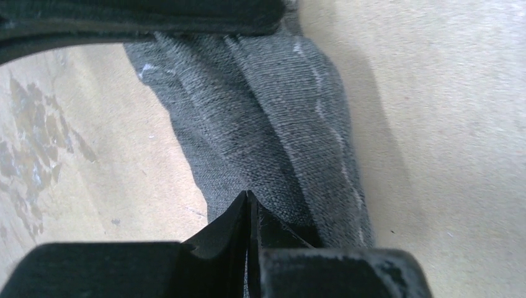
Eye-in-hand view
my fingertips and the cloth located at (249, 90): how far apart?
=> I estimate 71 mm.
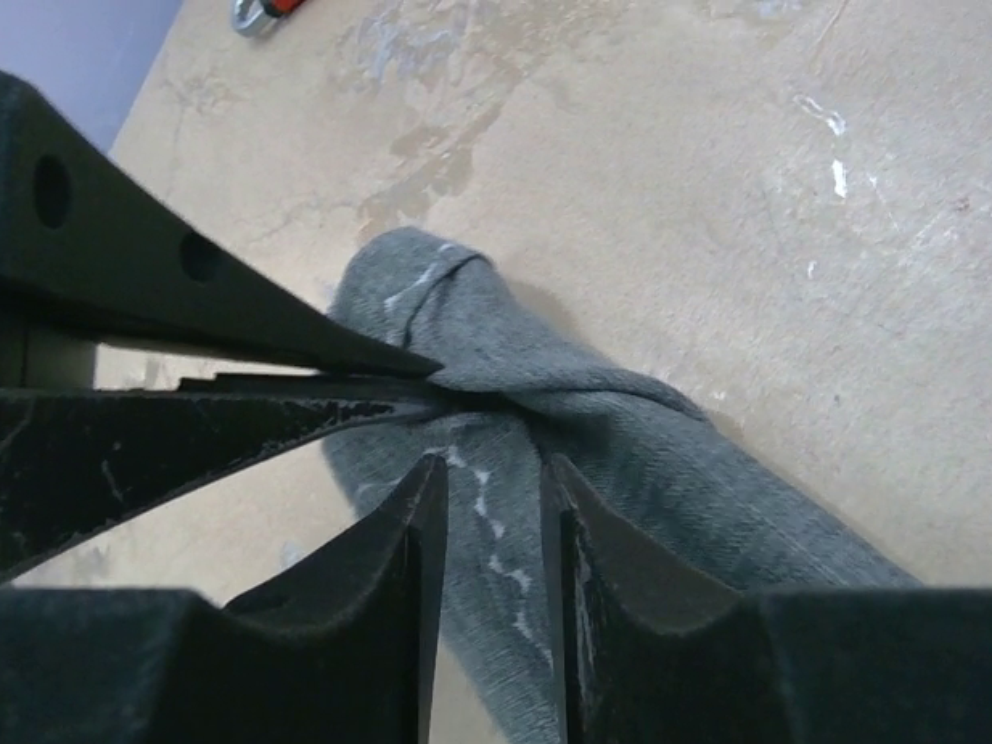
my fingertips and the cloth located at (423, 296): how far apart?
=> I estimate 60 mm.
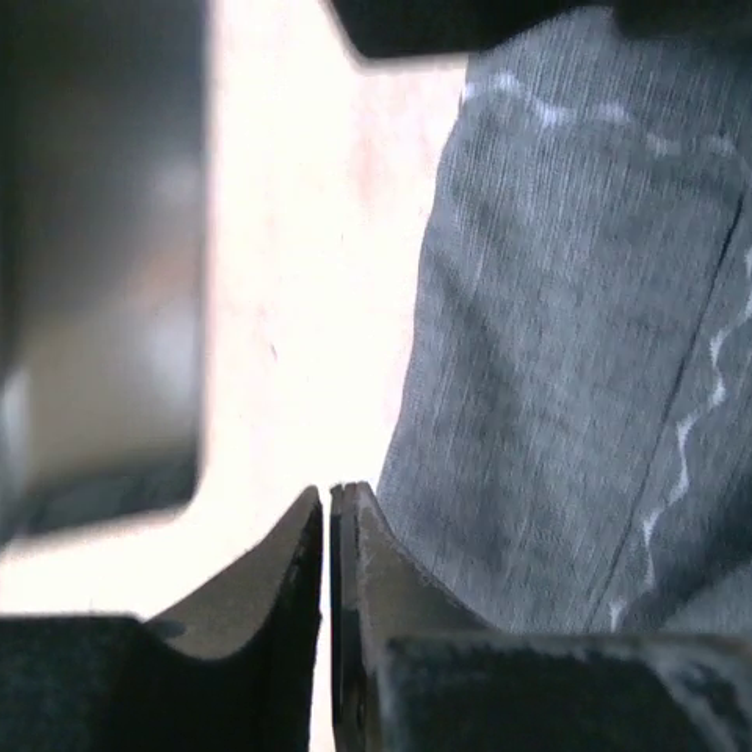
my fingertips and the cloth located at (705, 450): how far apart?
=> I estimate 81 mm.
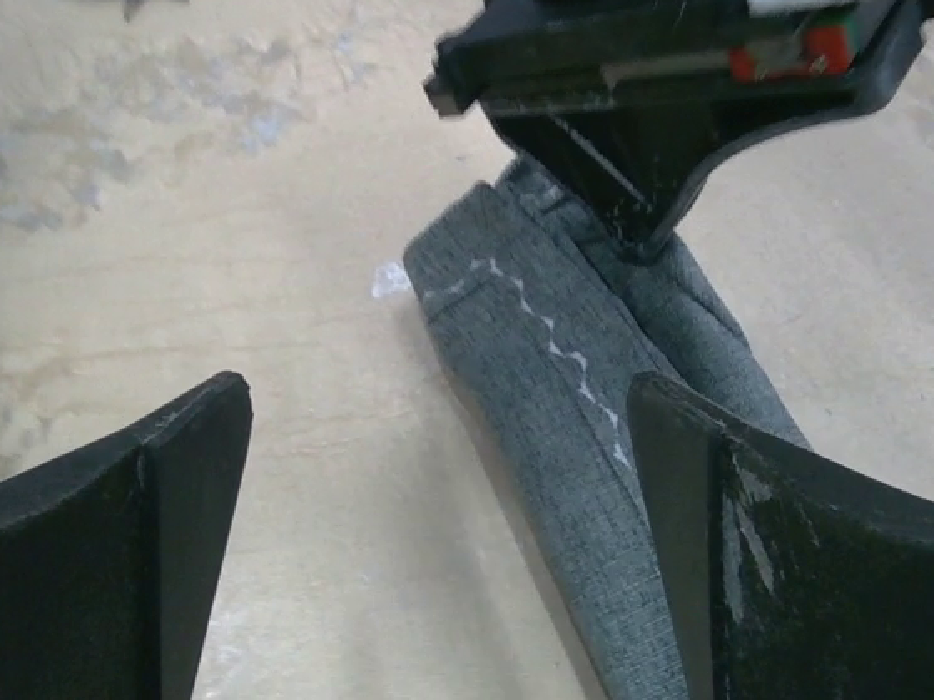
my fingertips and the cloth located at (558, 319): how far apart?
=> I estimate 91 mm.
